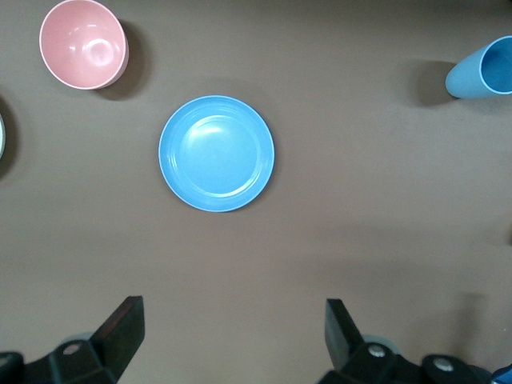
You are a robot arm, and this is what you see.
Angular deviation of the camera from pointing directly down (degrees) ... 8 deg
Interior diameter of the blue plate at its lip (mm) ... 186 mm
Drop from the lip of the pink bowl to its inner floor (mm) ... 42 mm
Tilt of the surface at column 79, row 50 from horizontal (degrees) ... 22 deg
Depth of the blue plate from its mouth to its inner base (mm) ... 14 mm
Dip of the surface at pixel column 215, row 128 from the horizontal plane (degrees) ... 1 deg
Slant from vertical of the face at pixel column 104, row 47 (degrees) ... 84 deg
